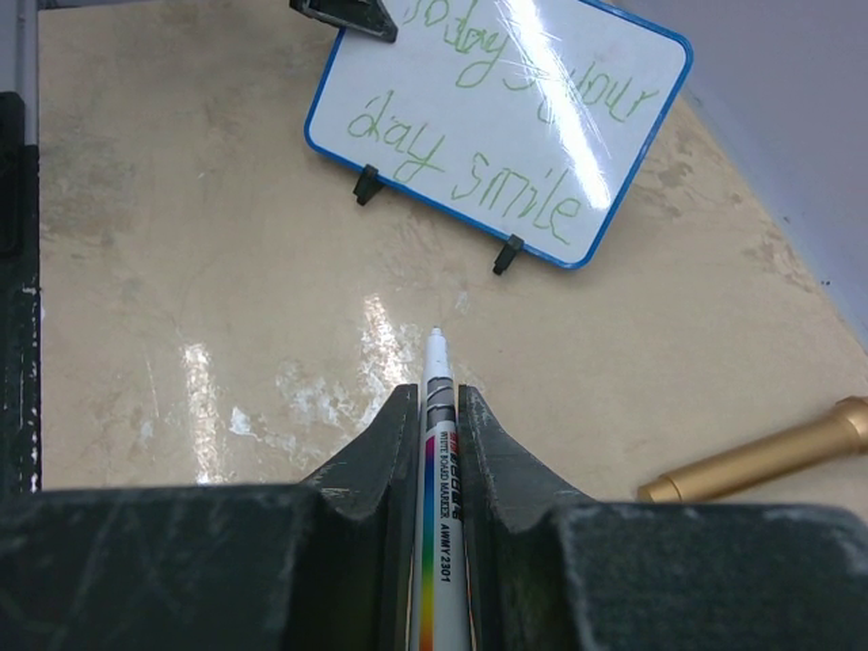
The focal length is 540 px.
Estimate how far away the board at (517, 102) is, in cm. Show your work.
Actual size ≈ 24.6 cm
Endpoints: (393, 43), (640, 160)
Size in pixels = √((640 − 393)² + (160 − 43)²) = 273 px
Depth = focal length × actual size / size in pixels = 540 × 24.6 / 273 = 48.7 cm
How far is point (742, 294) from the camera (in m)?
0.514
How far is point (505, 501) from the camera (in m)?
0.076
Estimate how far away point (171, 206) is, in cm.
49.5
